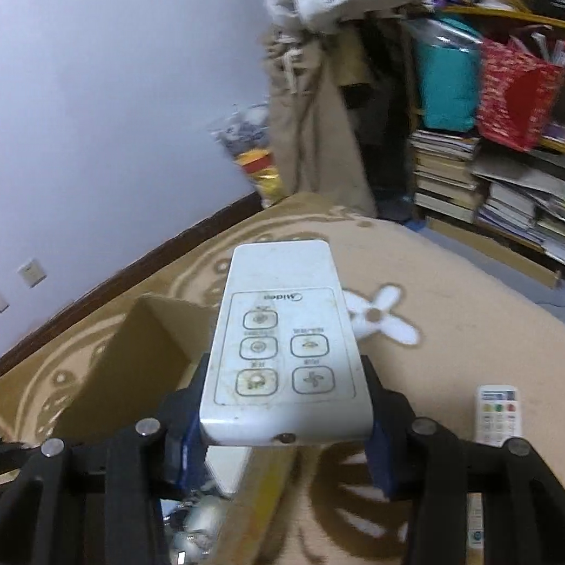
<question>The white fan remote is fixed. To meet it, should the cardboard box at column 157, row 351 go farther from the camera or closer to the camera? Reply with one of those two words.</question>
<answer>closer</answer>
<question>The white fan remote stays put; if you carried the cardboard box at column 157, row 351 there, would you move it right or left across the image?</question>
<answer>right</answer>
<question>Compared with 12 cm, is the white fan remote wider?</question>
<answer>nope</answer>
